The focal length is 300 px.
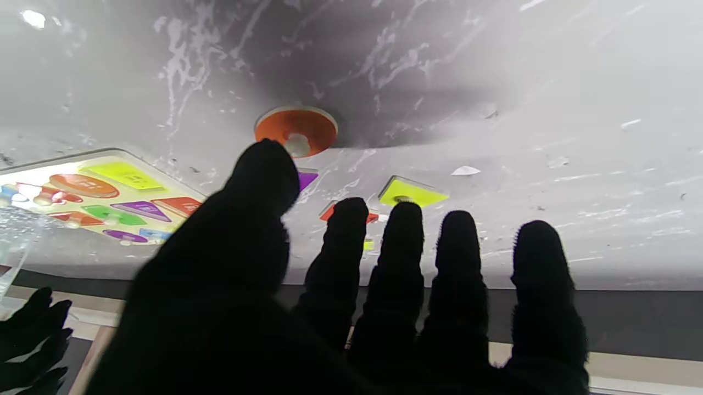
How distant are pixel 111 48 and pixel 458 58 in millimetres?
147

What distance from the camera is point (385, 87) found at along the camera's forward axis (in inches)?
5.35

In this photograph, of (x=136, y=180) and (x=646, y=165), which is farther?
(x=136, y=180)

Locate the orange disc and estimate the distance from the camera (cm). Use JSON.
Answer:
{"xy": [296, 129], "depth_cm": 16.4}

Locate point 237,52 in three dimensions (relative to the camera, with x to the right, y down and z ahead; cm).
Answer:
(-4.9, -5.9, 12.5)

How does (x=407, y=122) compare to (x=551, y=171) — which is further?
(x=551, y=171)

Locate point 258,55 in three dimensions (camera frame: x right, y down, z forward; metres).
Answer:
(-0.040, -0.058, 0.125)

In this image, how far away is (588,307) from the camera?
0.463m

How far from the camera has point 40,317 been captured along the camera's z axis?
293 millimetres

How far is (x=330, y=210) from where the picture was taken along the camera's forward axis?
25.9 centimetres

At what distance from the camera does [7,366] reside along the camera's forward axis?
0.891ft

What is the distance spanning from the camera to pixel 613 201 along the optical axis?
8.43 inches

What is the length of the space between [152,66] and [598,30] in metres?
0.182

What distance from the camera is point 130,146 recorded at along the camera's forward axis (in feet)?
0.634

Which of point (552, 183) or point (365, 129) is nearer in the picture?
point (365, 129)

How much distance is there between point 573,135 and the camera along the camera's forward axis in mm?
156

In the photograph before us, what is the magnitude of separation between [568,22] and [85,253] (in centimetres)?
64.3

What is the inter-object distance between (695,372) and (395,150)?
1.864 feet
